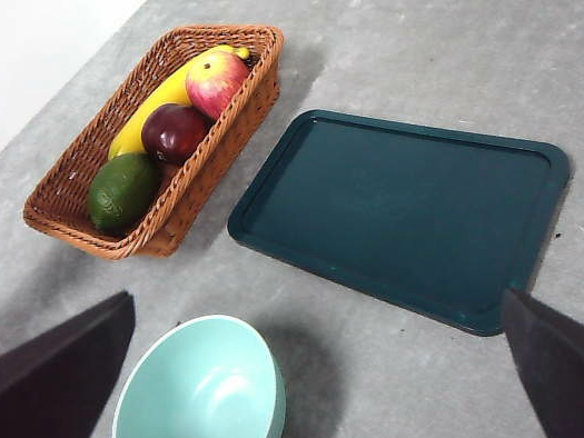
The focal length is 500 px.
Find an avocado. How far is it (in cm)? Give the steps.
Position in the image: (125, 186)
Endpoints: (90, 216), (155, 165)
Span in pixels = √((155 - 90)² + (216 - 165)²) = 83 px
True span ≈ 8.0 cm
Distance = focal length · true span / span in pixels = 500 · 8.0 / 83 = 48.2 cm
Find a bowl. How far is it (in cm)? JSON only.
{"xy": [204, 391], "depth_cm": 38.3}
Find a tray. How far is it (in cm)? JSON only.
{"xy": [426, 219], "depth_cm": 40.1}
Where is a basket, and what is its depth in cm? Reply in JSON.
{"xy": [56, 208], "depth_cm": 54.1}
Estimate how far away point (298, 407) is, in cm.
35.6
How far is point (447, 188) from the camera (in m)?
0.411
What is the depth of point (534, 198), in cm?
37.5
